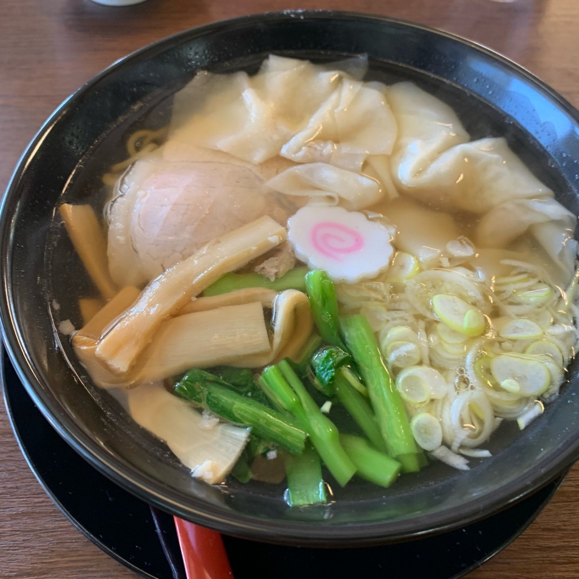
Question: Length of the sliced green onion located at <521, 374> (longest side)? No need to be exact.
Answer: 20 mm

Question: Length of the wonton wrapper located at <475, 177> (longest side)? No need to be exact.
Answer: 95 mm

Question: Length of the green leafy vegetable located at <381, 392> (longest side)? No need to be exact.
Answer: 54 mm

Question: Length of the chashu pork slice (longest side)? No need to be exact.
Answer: 71 mm

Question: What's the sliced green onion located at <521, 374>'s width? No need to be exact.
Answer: 13 mm

